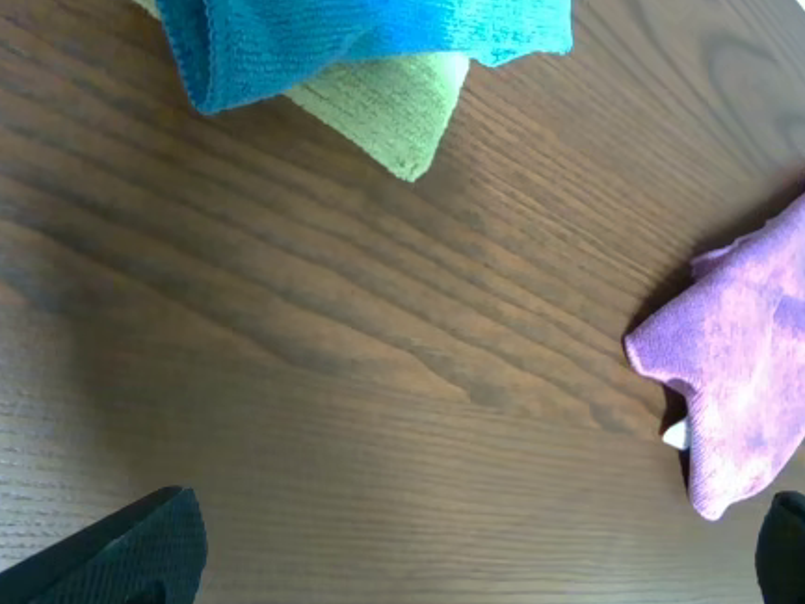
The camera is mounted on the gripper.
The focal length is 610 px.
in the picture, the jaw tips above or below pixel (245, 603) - above
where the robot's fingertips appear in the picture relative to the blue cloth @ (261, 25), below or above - below
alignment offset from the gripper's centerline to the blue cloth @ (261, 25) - 5.2 cm left, 6.9 cm up
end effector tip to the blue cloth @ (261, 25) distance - 12.8 cm
